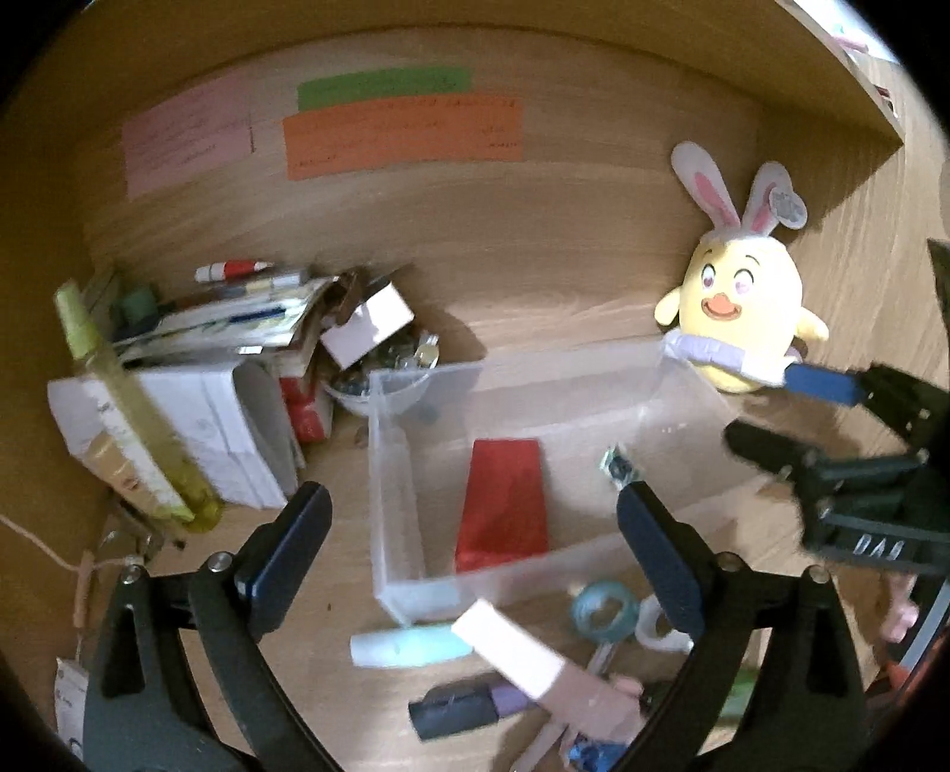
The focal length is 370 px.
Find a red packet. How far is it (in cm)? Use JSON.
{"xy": [504, 504], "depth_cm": 23.5}
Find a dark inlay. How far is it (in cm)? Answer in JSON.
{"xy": [621, 467], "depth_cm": 25.9}
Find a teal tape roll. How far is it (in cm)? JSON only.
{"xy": [604, 609], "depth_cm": 19.0}
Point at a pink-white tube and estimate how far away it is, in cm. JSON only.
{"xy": [516, 646], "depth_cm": 14.5}
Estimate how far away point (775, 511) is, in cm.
22.9
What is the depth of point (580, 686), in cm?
13.1
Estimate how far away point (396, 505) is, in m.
0.213
